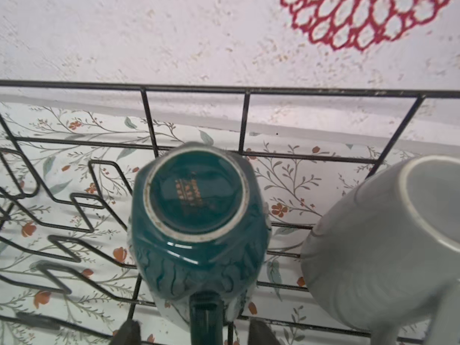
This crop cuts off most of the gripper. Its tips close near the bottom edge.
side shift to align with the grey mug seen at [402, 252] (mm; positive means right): +98
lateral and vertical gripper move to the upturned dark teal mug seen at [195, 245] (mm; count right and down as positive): +0, -25
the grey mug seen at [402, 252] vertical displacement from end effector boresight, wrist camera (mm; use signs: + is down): -11
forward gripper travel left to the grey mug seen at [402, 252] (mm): 33
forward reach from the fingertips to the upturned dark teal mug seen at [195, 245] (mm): 19
